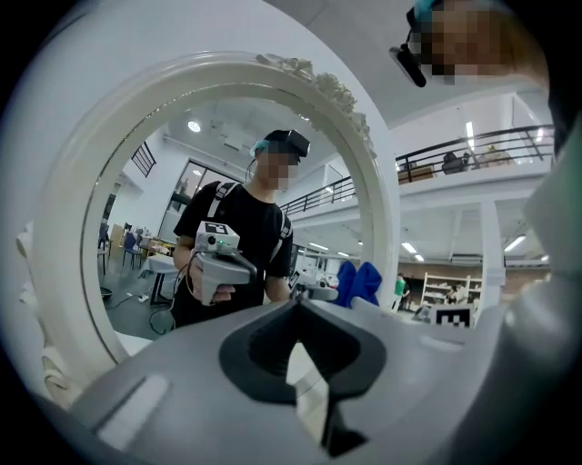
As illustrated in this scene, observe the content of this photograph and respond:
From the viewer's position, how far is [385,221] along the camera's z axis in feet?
0.895

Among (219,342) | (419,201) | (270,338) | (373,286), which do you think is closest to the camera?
(219,342)

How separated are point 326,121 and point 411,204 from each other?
2.548 meters

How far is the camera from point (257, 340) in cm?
6.1

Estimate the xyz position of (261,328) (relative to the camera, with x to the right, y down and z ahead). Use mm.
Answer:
(-18, 52, 66)

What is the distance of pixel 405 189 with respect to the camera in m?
1.939

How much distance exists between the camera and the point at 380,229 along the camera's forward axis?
10.97 inches

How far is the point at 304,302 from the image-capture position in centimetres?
9.9

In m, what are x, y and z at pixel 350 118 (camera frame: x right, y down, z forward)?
(0.115, -0.234, 0.218)

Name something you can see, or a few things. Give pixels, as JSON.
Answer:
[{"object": "glass", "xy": [342, 200]}]

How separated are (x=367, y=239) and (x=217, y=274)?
31.2cm

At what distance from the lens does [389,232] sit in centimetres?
27.8

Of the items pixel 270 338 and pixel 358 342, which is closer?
pixel 358 342

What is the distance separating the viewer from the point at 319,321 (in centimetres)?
7.9

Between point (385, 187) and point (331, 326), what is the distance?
0.324m

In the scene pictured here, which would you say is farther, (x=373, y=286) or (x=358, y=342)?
(x=373, y=286)

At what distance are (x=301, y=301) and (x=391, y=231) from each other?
292mm

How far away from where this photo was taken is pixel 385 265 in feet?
0.898
